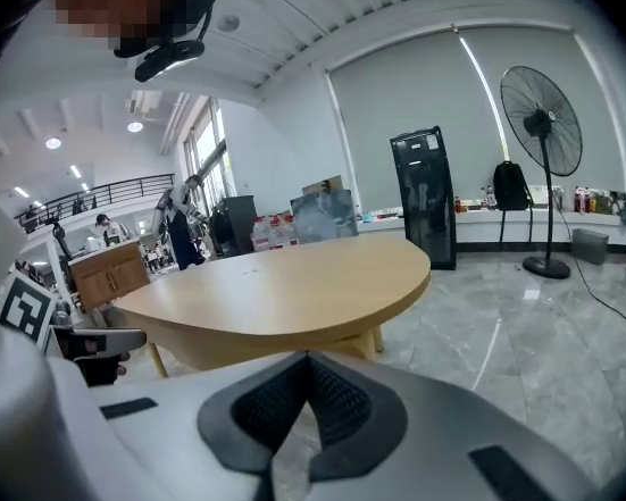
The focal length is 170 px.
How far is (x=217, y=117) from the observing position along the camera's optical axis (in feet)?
12.46

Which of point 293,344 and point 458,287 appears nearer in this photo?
point 293,344

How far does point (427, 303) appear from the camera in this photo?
33.23 inches

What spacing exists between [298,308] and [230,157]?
4092 mm

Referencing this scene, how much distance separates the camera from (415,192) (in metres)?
1.21

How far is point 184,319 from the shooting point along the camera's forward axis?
19.3cm

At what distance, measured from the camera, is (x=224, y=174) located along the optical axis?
4.10m

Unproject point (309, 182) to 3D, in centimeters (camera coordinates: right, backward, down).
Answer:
(-4.5, -235.9, -95.8)

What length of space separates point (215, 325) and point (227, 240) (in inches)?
103.75

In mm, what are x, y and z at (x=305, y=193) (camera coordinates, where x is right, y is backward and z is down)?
(-109, -2388, -801)

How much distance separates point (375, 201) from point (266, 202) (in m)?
1.84

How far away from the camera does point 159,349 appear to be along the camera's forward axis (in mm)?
815

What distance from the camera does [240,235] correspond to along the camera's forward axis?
97.38 inches

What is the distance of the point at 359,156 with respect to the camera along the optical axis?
2.03m

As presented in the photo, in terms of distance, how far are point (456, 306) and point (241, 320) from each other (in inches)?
41.01

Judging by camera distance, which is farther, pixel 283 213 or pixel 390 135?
pixel 283 213

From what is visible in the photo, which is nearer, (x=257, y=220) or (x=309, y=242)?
(x=309, y=242)
